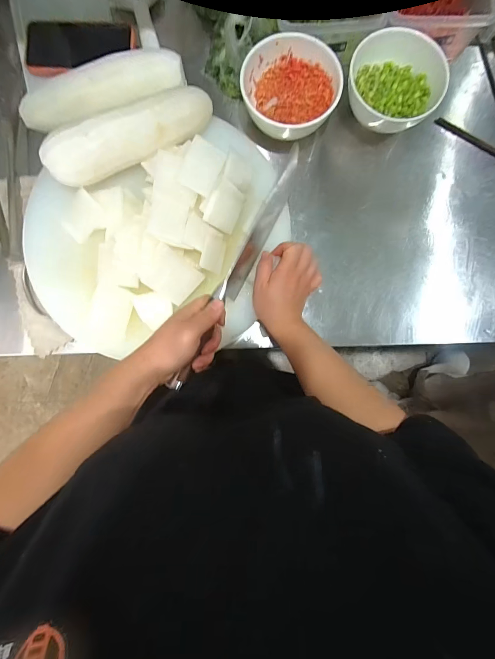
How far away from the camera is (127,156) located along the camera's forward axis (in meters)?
0.415

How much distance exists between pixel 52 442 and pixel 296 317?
0.288 metres

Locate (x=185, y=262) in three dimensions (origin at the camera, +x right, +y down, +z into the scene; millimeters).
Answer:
(-84, -91, 429)

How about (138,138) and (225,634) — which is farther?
(138,138)

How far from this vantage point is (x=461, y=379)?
0.986 m

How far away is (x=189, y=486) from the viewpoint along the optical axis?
1.168ft

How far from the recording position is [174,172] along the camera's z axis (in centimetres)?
40.7

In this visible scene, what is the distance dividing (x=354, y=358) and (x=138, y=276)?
104.3 cm

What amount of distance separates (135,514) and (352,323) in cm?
36.5

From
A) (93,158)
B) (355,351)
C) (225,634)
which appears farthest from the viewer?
(355,351)

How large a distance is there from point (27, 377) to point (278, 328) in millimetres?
1295

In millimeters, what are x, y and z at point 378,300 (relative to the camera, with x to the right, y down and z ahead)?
(196, -44, 477)

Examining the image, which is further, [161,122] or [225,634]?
[161,122]

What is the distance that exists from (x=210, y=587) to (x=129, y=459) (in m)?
0.151

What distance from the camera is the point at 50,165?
40.1 cm

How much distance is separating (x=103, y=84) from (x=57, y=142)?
0.405ft

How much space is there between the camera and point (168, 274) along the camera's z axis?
428 mm

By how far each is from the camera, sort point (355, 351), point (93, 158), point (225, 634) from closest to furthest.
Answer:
point (225, 634)
point (93, 158)
point (355, 351)

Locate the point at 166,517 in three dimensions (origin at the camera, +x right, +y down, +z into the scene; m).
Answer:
(-0.085, 0.198, 0.336)

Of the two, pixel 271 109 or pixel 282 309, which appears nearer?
pixel 282 309

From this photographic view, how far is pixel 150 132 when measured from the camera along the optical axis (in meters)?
0.414

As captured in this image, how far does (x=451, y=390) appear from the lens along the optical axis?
3.366ft

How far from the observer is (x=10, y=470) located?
0.892 feet
